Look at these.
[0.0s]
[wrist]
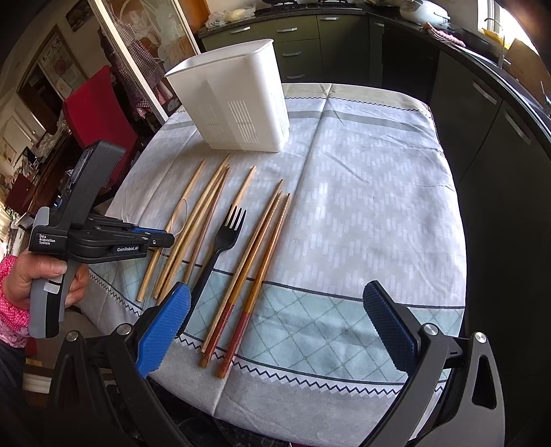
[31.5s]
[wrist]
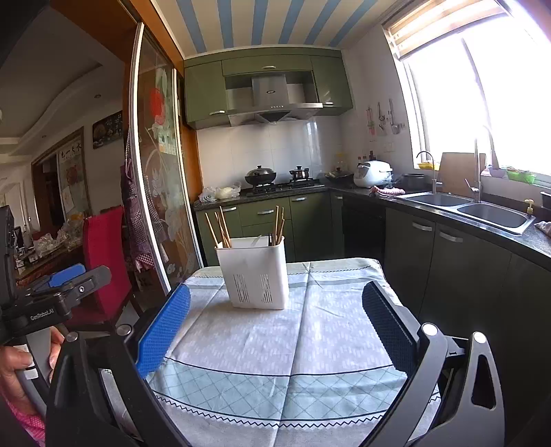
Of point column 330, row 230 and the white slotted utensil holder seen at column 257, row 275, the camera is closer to the white slotted utensil holder seen at column 257, row 275.
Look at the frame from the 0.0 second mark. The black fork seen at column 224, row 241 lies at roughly 24.2 cm from the camera.
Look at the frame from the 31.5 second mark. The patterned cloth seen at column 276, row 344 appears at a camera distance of 34.9 cm.
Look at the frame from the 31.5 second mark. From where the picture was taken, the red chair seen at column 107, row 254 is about 91.7 cm away.
